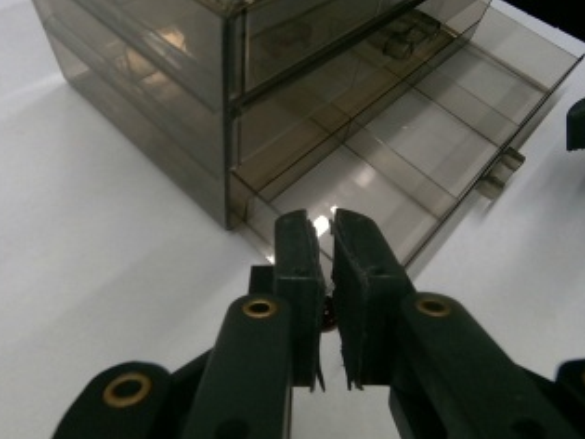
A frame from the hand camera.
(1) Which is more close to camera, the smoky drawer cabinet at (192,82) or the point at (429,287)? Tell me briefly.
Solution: the smoky drawer cabinet at (192,82)
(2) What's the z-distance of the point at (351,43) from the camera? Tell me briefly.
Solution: Close to 15.9cm.
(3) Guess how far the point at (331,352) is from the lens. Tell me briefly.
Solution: About 15.8cm from the camera.
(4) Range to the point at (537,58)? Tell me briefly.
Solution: I'd estimate 26.2cm.
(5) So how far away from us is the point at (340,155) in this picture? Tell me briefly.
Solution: I'd estimate 21.5cm.
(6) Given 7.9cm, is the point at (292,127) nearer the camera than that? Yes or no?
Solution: No.
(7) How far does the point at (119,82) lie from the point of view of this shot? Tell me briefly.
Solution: Looks like 16.5cm.
